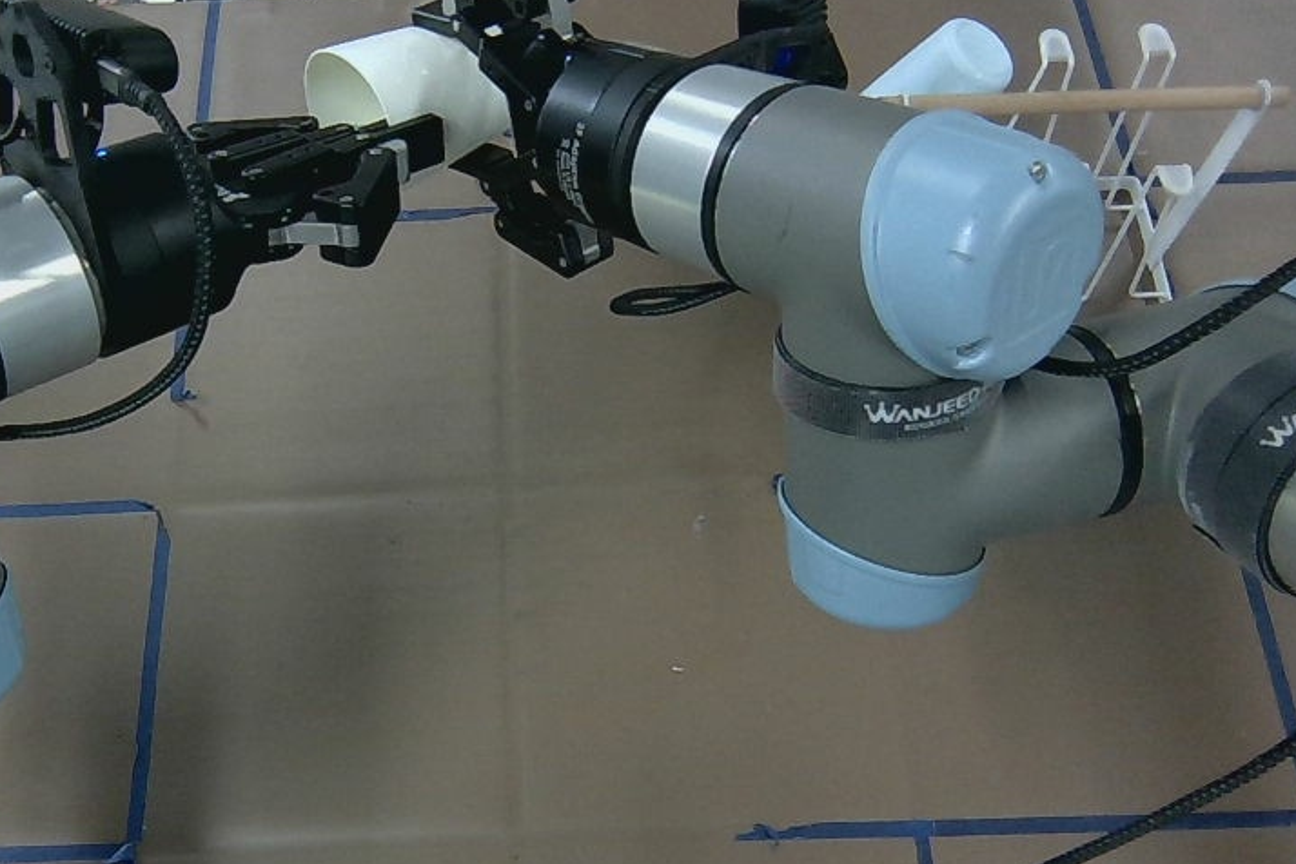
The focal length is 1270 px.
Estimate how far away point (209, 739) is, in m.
0.826
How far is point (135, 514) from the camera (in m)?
0.896
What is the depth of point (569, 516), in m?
0.875
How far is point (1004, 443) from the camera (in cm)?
45.0
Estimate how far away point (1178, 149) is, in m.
0.969
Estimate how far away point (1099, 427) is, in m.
0.451
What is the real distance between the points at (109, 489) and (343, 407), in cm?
17.6
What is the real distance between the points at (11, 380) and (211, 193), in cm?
10.2
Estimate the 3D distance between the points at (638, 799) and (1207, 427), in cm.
44.2
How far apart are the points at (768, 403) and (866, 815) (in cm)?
29.3
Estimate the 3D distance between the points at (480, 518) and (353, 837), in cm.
23.0
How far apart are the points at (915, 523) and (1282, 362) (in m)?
0.129
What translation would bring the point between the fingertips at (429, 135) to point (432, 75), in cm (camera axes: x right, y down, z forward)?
0.2, -2.5, -0.6
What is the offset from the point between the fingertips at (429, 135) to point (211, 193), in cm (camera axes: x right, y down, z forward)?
-7.8, 5.1, -9.8
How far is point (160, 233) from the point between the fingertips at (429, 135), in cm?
16.0
